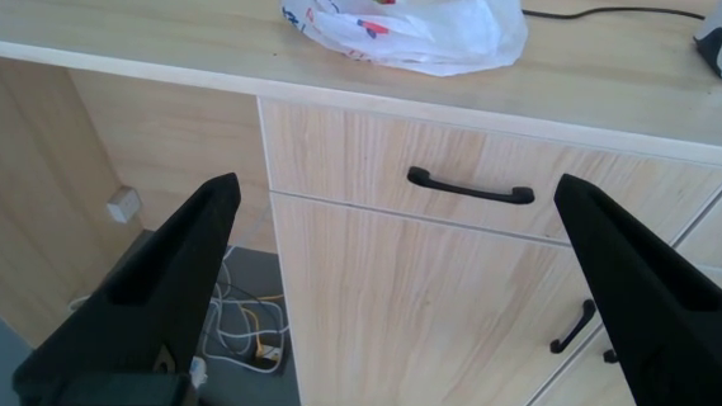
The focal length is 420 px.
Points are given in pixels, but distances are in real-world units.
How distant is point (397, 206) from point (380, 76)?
14.5 cm

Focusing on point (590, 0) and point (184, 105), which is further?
point (184, 105)

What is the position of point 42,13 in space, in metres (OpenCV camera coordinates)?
(-0.373, -0.223, 0.495)

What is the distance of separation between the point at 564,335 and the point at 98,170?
1217 mm

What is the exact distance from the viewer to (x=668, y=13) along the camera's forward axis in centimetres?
57.8

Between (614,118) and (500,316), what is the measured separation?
1.034 ft

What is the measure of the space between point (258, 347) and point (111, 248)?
1.852 ft

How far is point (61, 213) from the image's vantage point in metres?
1.11

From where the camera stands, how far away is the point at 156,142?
113.6 centimetres

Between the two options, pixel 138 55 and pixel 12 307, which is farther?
pixel 12 307

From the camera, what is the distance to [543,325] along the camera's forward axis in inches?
22.53

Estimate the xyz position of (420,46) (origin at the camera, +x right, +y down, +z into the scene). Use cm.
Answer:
(5.4, -14.1, 37.4)

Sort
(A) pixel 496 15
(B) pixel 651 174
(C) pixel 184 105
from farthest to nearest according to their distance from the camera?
(C) pixel 184 105
(B) pixel 651 174
(A) pixel 496 15

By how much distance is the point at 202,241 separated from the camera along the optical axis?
103 millimetres

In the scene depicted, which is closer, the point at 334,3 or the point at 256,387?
the point at 334,3

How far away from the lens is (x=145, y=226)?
142.1 centimetres

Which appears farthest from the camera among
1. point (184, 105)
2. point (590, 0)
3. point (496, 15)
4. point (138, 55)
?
point (184, 105)

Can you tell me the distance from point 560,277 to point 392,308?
0.24 m

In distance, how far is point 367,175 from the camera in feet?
1.49

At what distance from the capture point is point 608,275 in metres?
0.10

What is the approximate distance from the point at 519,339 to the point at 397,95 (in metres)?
0.42

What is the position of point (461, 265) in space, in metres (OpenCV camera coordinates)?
(0.127, 0.079, 0.524)

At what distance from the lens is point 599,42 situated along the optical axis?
19.42 inches
